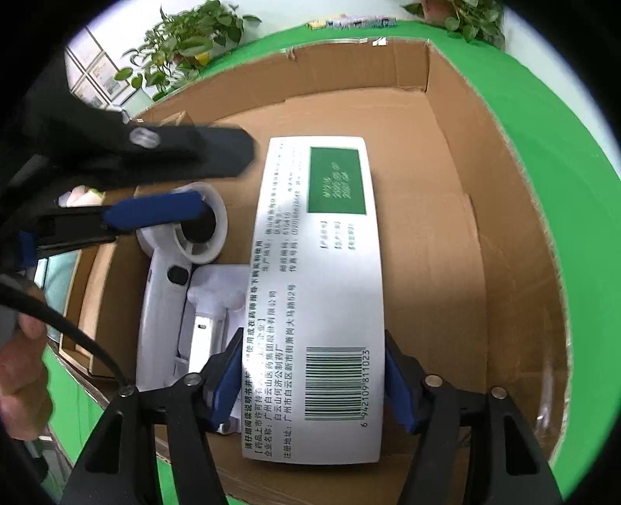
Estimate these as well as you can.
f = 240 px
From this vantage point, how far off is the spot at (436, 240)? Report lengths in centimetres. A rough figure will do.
14 cm
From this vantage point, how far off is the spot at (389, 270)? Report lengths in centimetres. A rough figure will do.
14 cm
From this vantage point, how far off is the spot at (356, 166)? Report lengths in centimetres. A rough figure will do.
12 cm
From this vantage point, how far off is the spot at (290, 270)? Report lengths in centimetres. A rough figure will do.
11 cm
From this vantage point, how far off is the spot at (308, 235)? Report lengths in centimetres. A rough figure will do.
11 cm
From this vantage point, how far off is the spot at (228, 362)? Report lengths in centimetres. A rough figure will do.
8 cm
